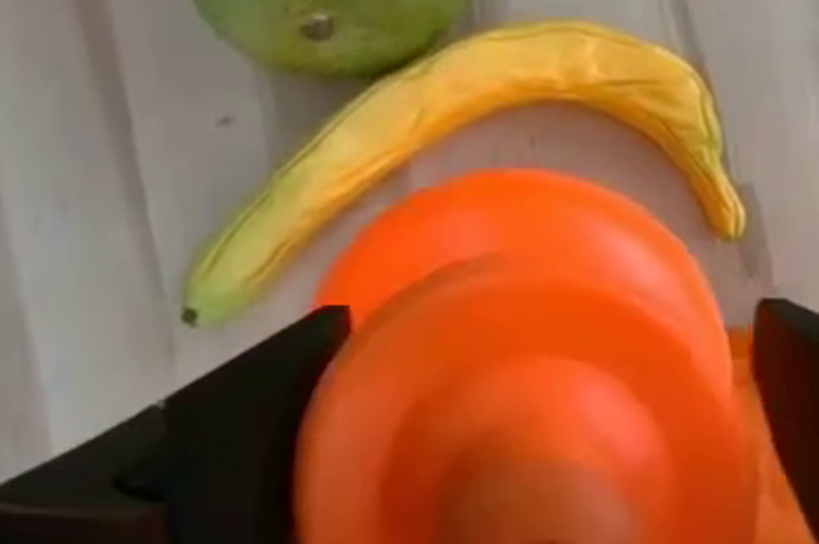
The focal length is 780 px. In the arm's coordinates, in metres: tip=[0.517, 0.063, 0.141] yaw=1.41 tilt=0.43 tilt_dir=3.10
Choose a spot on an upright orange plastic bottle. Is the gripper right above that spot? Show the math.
Upright orange plastic bottle: pixel (526, 412)
Where the gripper would land: (574, 347)
Error right in the image ~ -0.006 m
Error up in the image ~ -0.002 m
Image right, in the arm's axes = (cos(yaw), sin(yaw)) = (cos(1.41), sin(1.41)) = (0.160, 0.987)
Image up, in the arm's axes = (-sin(yaw), cos(yaw)) = (-0.987, 0.160)
Move = error right * image right + error up * image up = -0.006 * (0.160, 0.987) + (-0.002) * (-0.987, 0.160) = (0.001, -0.006) m
New position = tip + move = (0.517, 0.063) + (0.001, -0.006) = (0.518, 0.057) m
Distance to move = sqrt(0.001**2 + (-0.006)**2) = 0.006 m
Lined up (within 0.02 m)? 0.006 < 0.02, so yes
